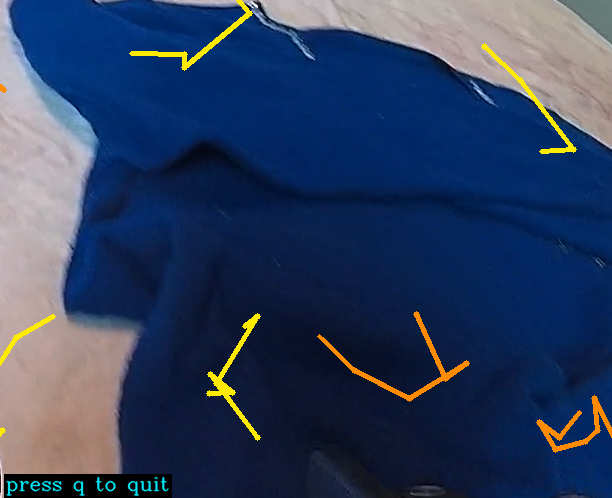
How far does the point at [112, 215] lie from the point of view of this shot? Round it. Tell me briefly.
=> Roughly 10 inches.
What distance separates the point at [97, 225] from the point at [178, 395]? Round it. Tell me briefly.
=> Straight line: 3 inches.
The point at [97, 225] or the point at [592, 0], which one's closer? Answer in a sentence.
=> The point at [97, 225] is in front.
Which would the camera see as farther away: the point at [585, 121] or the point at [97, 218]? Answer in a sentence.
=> I'd go with the point at [585, 121].
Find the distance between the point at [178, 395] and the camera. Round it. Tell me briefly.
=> About 8 inches.
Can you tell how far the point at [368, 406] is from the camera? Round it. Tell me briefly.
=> Looks like 9 inches.
